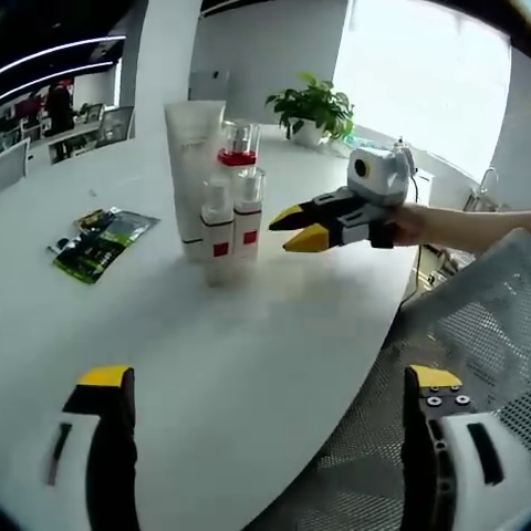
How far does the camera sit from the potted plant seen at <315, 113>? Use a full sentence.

The potted plant seen at <315, 113> is at a depth of 818 mm.

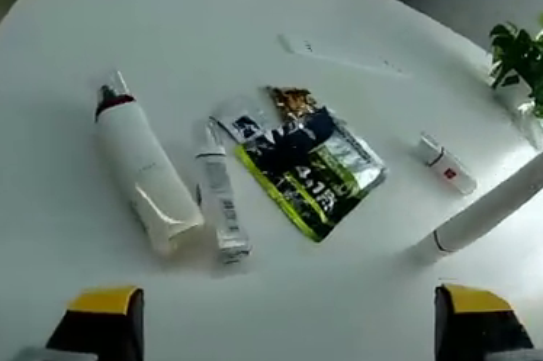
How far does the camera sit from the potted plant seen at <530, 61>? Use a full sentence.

The potted plant seen at <530, 61> is at a depth of 753 mm.

